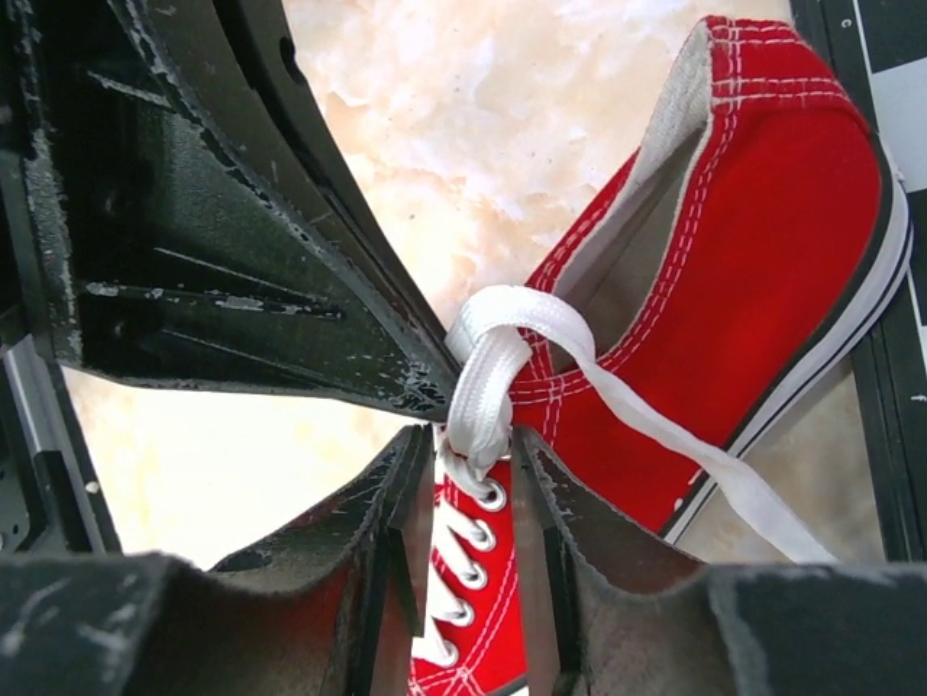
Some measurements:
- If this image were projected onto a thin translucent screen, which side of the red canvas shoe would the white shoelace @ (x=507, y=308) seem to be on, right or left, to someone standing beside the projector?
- Left.
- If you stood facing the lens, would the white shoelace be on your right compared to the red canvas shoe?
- Yes.
